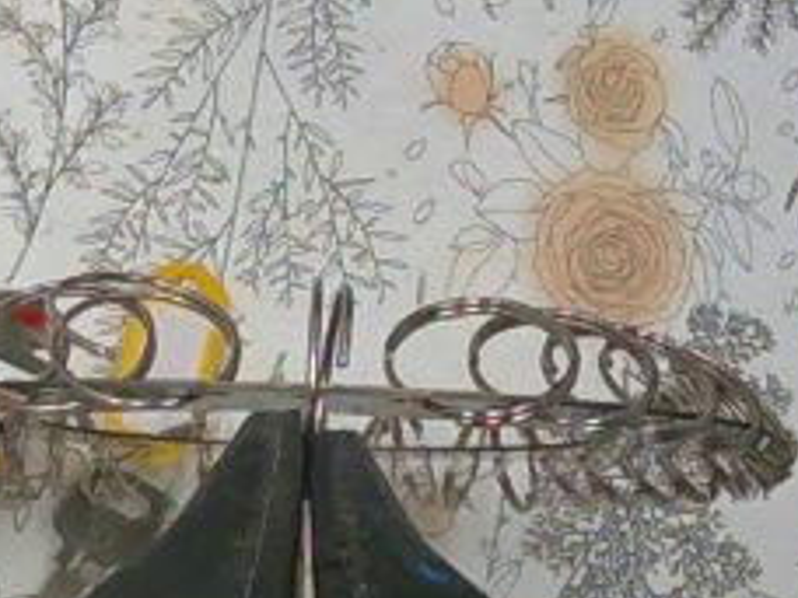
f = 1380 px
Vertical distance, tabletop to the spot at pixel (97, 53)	0.0 in
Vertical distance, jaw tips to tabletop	6.6 in
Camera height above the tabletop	12.5 in
